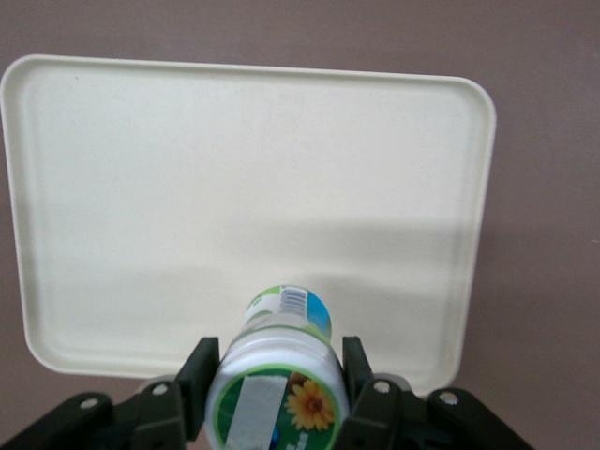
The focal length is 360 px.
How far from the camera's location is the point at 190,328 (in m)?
0.33

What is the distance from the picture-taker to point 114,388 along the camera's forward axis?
0.34m

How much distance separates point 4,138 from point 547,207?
44.9 cm

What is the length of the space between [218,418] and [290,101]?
231mm

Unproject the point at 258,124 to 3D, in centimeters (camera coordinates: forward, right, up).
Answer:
(29.0, -3.7, 8.1)

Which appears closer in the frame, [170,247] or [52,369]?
[170,247]

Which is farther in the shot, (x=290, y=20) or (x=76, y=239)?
(x=76, y=239)

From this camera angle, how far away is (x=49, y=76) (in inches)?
11.25

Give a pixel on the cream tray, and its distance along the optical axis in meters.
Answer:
(243,179), 0.299 meters

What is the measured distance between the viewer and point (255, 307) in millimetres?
190

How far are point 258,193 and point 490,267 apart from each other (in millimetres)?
209

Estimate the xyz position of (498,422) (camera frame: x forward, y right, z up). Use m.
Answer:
(0.089, 0.048, -0.049)

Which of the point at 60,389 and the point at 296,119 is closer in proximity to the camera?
the point at 296,119

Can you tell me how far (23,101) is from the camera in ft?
0.95

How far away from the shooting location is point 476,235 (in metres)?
0.30

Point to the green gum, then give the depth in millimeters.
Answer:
(278, 375), 126 millimeters

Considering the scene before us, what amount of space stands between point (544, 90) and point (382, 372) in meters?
0.27

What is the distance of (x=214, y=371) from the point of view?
0.14 m

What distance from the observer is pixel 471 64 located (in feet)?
0.91
